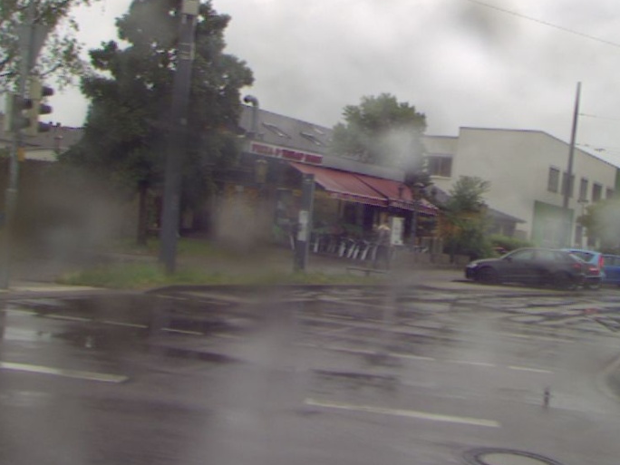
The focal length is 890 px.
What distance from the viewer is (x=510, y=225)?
61246 millimetres

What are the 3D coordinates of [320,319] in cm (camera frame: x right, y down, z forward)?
(17, 128, 1372)

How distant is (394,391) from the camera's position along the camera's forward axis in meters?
8.09

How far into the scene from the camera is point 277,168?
3650 cm

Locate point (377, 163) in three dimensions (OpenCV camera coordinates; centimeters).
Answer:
(349, -340, 4543)

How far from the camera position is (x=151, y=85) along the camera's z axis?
28624 mm

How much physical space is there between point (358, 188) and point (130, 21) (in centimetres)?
1373

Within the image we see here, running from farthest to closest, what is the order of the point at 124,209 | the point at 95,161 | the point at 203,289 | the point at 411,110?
the point at 411,110, the point at 124,209, the point at 95,161, the point at 203,289

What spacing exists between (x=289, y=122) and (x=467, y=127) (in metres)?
17.5

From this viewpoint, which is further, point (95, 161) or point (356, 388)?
point (95, 161)

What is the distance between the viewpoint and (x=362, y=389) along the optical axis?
8.02 metres

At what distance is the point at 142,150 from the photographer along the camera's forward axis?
25562 millimetres

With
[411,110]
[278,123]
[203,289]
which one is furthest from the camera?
[278,123]

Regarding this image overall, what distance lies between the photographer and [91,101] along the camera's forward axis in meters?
26.9

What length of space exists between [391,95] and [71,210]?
18475 millimetres

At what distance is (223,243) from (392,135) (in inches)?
451

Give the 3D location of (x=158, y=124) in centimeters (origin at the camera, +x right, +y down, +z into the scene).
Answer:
(-431, -297, 2574)

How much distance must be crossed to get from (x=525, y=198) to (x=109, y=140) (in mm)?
44215

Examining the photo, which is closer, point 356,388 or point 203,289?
point 356,388

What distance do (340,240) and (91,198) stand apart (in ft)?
38.7

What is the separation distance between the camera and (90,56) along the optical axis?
89.6 feet

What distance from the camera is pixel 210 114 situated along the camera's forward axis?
87.9 ft
